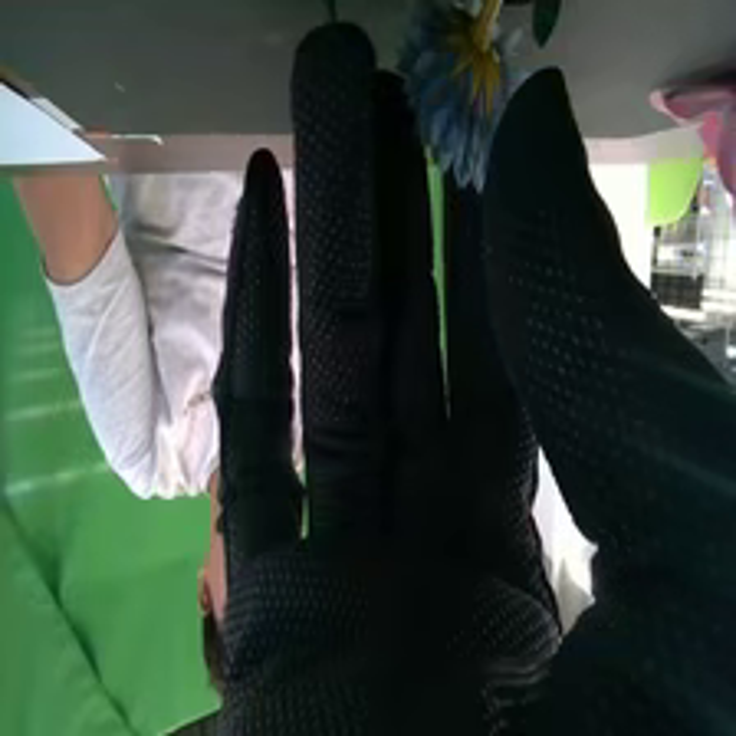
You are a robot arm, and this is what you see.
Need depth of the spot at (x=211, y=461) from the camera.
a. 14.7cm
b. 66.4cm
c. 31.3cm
b

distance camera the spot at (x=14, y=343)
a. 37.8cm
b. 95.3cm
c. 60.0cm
b

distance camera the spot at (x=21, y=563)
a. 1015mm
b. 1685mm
a

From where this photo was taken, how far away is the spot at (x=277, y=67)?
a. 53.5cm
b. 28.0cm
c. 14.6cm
c

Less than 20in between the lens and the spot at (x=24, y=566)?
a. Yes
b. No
b

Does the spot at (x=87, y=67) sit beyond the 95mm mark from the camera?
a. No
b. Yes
b

